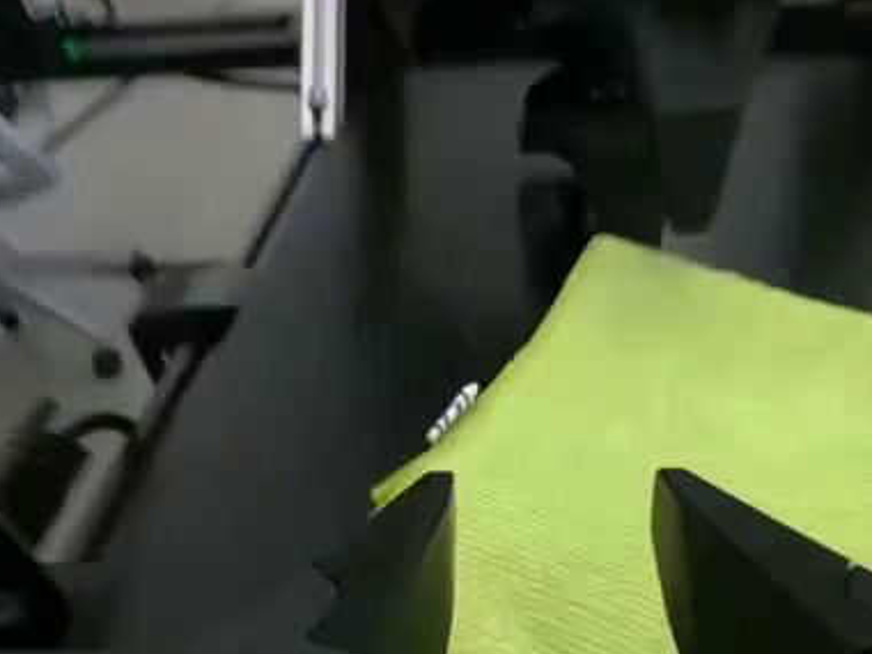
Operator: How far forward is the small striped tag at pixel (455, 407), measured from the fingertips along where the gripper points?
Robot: Approximately 11.3 cm.
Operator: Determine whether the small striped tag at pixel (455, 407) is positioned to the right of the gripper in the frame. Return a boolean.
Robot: False
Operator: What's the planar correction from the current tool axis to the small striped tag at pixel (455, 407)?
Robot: Left 1.9 cm / down 3.3 cm.
